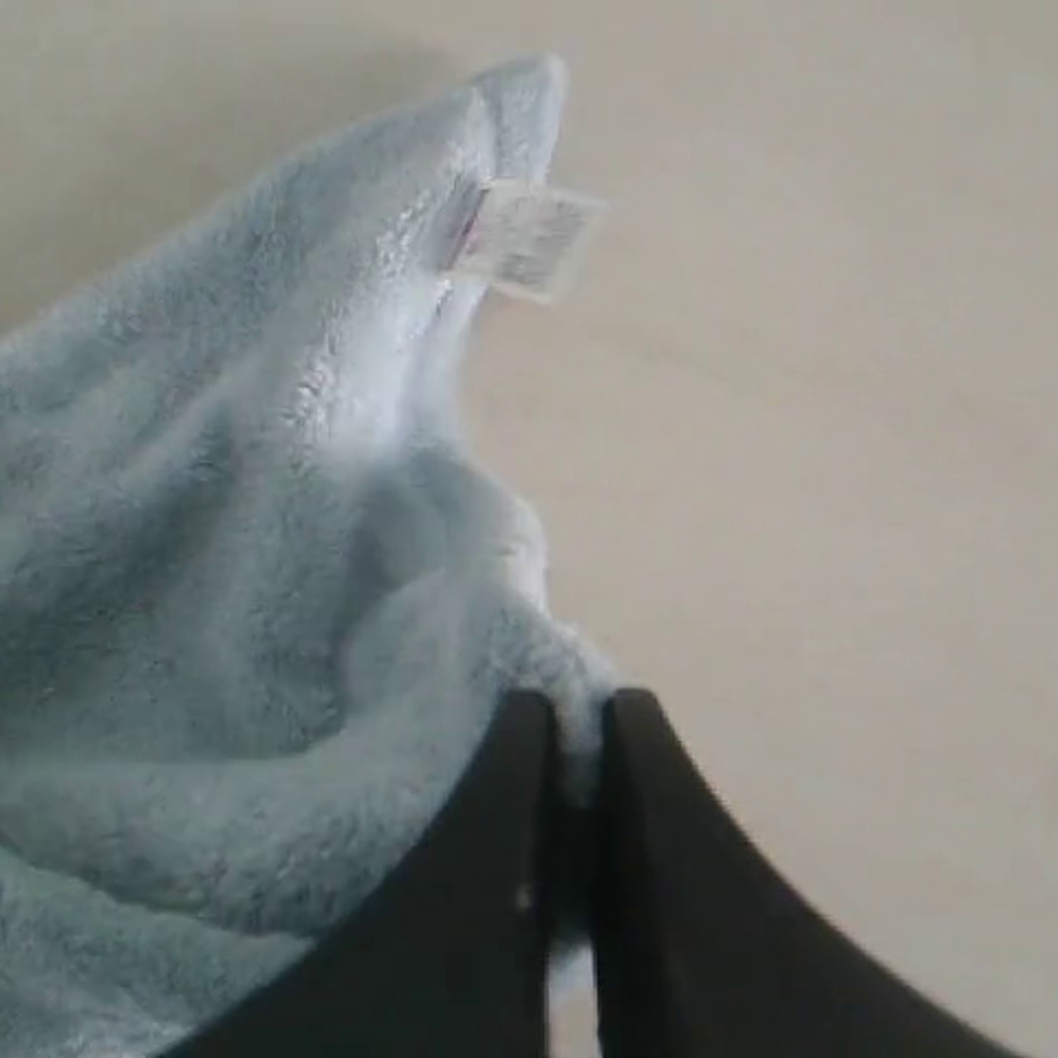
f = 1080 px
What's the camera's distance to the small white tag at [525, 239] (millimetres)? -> The small white tag at [525, 239] sits about 333mm away.
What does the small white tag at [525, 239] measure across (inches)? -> My estimate is 1.4in.
